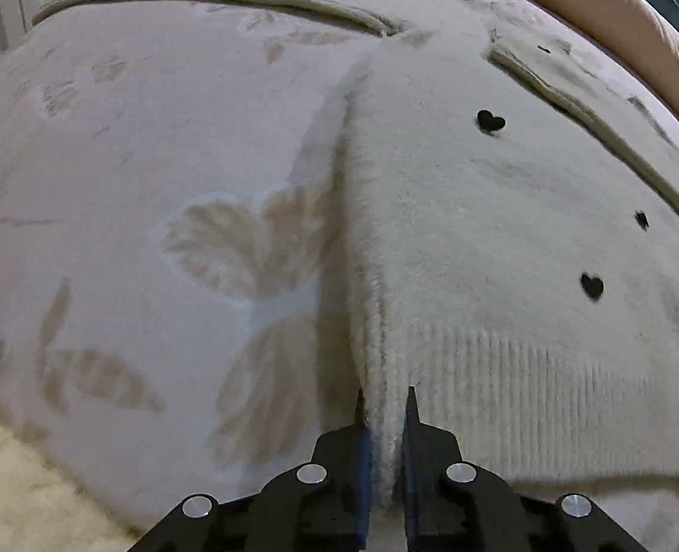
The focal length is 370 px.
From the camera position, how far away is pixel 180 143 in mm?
165

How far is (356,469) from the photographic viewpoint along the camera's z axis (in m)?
0.078

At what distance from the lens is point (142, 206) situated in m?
0.147

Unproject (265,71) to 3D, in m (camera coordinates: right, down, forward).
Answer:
(-0.050, -0.127, 0.202)

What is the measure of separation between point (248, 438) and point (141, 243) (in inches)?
3.53

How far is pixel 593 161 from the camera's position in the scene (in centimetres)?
23.6

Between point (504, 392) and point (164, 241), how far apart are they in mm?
148

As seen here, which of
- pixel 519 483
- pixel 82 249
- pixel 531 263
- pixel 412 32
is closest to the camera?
pixel 519 483

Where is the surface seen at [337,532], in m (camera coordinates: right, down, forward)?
(-0.002, 0.050, 0.060)

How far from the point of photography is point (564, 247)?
17.8 centimetres

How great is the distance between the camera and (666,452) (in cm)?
13.1

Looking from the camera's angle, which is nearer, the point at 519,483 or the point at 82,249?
the point at 519,483

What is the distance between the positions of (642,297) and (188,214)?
0.876 feet

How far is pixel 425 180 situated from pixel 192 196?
0.107 metres

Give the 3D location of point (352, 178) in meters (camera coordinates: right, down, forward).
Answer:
(0.005, -0.042, 0.157)

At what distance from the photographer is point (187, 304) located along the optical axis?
0.441ft

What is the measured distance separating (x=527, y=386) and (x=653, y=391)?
0.111 m

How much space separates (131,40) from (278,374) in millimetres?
253

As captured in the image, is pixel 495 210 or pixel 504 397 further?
pixel 495 210

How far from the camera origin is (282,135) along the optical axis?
181 millimetres

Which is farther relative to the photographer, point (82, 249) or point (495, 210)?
point (495, 210)

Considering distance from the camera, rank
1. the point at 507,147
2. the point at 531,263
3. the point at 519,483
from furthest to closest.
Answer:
the point at 507,147 → the point at 531,263 → the point at 519,483

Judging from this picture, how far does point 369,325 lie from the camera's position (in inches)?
4.65
